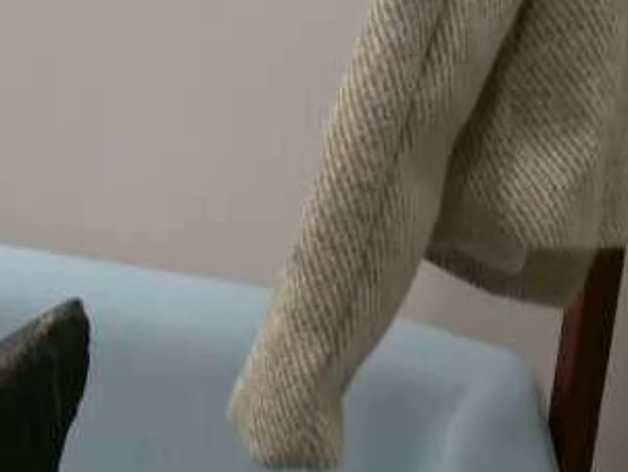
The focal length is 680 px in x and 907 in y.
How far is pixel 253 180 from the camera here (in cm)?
80.8

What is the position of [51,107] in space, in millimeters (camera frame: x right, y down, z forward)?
(-310, -112, 811)

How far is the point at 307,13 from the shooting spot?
78.1 centimetres

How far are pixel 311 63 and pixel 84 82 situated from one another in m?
0.267

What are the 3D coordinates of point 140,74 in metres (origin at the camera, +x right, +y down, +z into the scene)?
(-0.201, -0.139, 0.801)

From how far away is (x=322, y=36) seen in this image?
78.4 cm

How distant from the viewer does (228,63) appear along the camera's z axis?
2.604 feet

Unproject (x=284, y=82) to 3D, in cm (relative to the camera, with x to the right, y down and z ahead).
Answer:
(-3.4, -13.0, 79.2)

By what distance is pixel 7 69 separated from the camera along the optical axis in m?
0.810

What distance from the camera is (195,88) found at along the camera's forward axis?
2.624ft

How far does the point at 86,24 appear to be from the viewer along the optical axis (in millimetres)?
797

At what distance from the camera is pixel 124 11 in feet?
2.601

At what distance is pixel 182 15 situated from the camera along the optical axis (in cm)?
79.0
